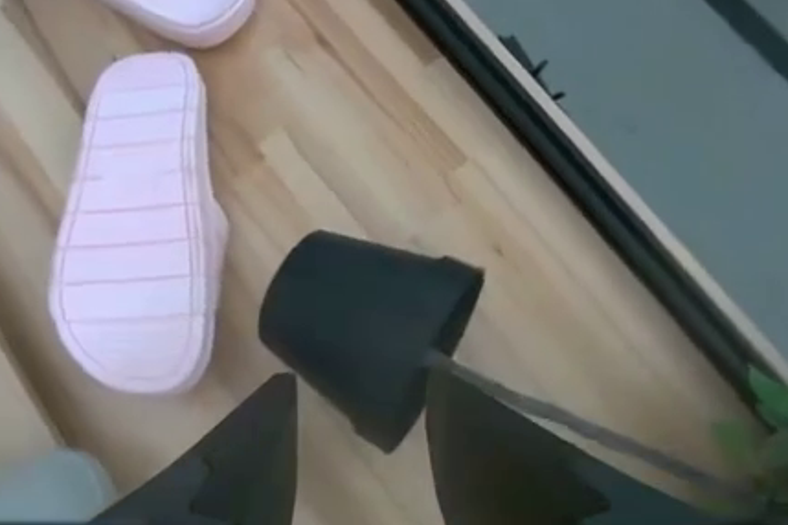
Query: In a straight line, how far is the small black plant pot located at column 368, row 305 from the fingertips? (Unit: cm)
Result: My estimate: 20.4 centimetres.
